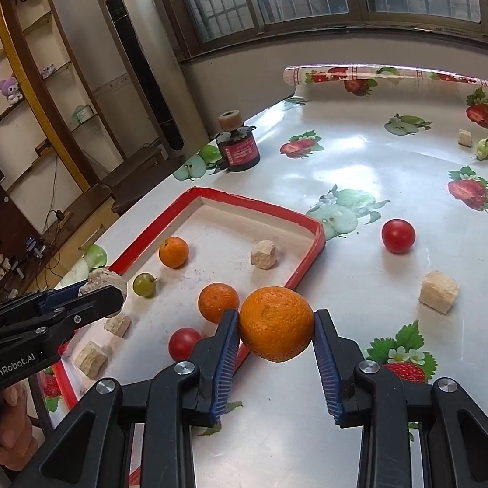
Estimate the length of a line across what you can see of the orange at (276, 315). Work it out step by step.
True span ~ 3.5 cm
Edges: (276, 286), (276, 362)
Apparent span = 362 - 286 = 76 px
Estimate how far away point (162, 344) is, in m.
0.235
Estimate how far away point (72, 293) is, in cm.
16.3
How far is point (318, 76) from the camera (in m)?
0.450
